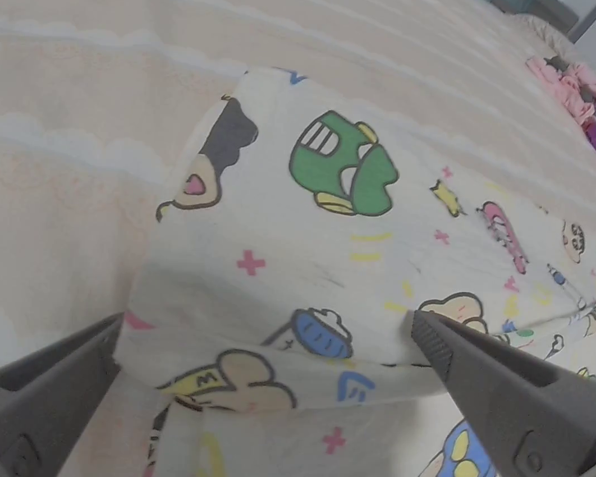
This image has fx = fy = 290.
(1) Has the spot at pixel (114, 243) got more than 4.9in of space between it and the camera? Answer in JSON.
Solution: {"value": false}
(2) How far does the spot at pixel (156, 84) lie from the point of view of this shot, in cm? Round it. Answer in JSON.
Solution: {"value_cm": 12}
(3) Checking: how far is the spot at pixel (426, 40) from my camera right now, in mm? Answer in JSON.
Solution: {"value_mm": 269}
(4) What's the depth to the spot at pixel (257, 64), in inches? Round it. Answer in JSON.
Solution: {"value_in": 6}
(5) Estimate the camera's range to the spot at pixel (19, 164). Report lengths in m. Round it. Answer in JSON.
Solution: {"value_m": 0.08}
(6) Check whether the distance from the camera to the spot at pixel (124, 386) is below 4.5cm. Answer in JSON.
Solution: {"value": false}
